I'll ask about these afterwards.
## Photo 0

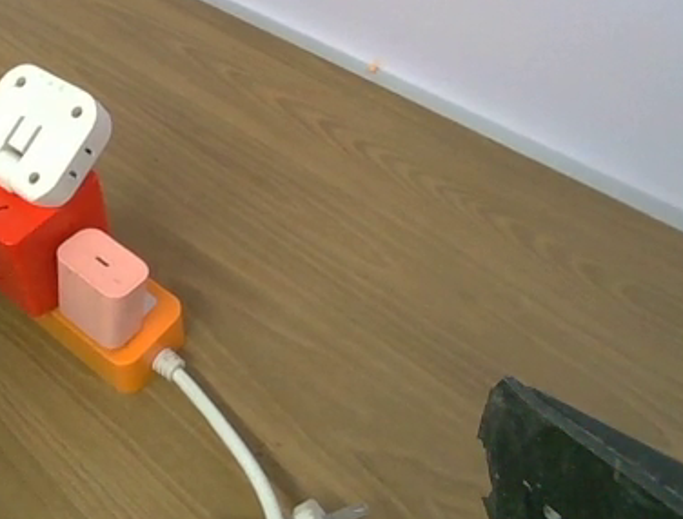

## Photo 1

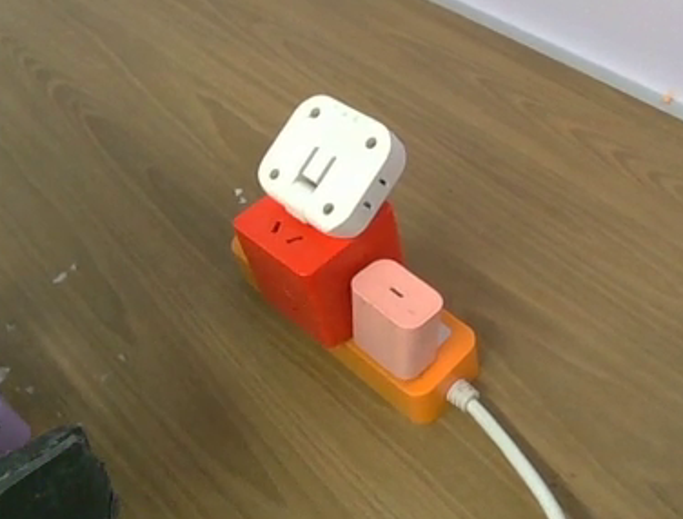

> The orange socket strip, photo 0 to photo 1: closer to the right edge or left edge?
right edge
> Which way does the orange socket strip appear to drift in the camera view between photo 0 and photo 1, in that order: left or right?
right
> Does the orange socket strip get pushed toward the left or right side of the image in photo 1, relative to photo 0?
right
